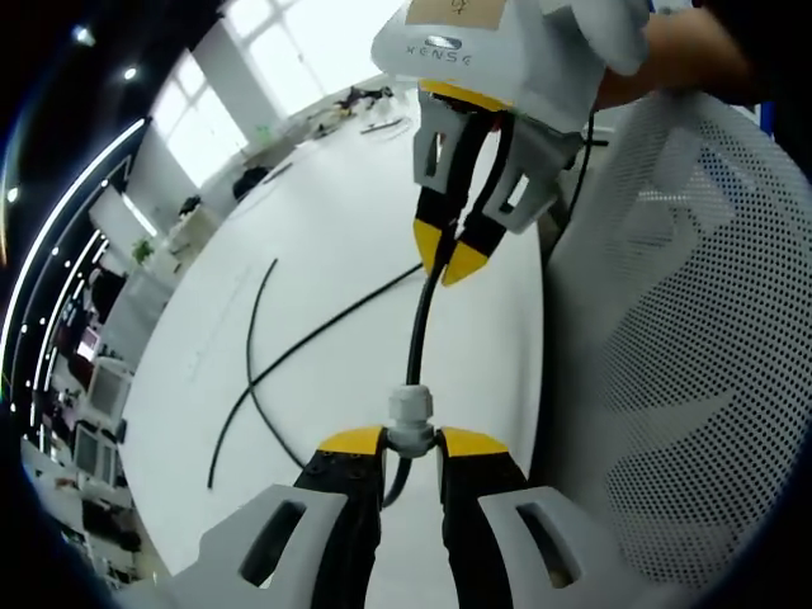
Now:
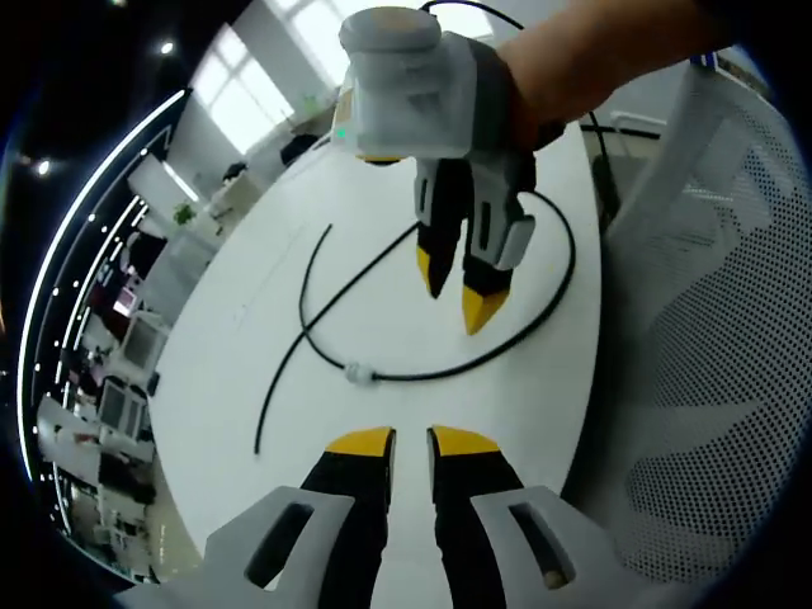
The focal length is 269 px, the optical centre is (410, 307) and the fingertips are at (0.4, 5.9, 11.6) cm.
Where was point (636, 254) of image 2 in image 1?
[588, 263]
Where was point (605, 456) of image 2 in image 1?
[564, 466]
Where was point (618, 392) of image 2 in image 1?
[570, 402]
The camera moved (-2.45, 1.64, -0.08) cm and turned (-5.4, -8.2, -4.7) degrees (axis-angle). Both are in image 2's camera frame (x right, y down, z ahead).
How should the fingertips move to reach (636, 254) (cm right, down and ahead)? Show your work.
In image 1: (588, 263)
Lens distortion: too large to triangulate
Estimated depth ≈ 19.3 cm
Right of the camera ≈ 22.4 cm
Down from the camera ≈ -5.3 cm
Offset = (right, down, depth) − fingertips = (22.4, -5.3, 19.3) − (0.4, 5.9, 11.6) = (22.0, -11.2, 7.7) cm
Is that point where the fingertips would close? no
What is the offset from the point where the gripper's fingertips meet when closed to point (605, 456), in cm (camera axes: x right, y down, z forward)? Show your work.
In image 1: (564, 466)
Lens distortion: too large to triangulate
Estimated depth ≈ 14.6 cm
Right of the camera ≈ 15.5 cm
Down from the camera ≈ 11.8 cm
Offset = (right, down, depth) − fingertips = (15.5, 11.8, 14.6) − (0.4, 5.9, 11.6) = (15.1, 5.9, 3.0) cm
Is that point where the fingertips would close? no
